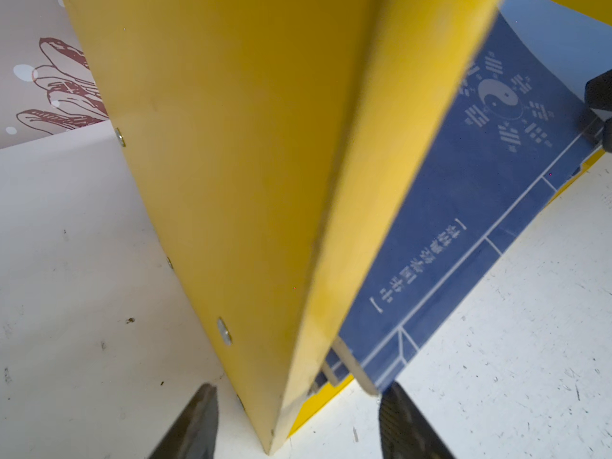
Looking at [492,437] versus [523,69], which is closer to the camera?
[523,69]

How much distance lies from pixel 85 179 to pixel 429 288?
14.56 inches

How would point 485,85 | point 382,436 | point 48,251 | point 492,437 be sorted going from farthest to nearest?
1. point 48,251
2. point 492,437
3. point 485,85
4. point 382,436

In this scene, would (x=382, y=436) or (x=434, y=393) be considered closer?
(x=382, y=436)

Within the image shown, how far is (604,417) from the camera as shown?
0.873 feet

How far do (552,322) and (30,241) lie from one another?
0.487 metres

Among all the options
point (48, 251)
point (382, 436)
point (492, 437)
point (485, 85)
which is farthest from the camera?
point (48, 251)

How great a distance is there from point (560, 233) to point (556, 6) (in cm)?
25.3

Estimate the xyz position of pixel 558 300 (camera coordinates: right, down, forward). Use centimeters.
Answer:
(24.4, 6.4, 32.1)

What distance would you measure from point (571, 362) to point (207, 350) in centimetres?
30.7

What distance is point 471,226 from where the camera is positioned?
121 mm

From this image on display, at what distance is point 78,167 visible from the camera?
34.8cm

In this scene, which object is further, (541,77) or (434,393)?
(434,393)

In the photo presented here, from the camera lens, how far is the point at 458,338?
288mm

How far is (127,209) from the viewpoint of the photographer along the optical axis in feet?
1.064

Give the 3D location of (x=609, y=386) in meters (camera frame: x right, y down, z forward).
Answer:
(0.251, 0.121, 0.280)

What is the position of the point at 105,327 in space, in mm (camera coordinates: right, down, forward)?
(-162, 73, 259)

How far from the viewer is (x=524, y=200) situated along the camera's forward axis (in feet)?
0.439

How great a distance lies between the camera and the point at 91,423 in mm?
224

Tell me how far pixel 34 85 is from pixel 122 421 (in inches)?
13.67

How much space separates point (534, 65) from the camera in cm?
17.4

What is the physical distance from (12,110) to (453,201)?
461 millimetres

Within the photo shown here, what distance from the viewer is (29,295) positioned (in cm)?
26.6
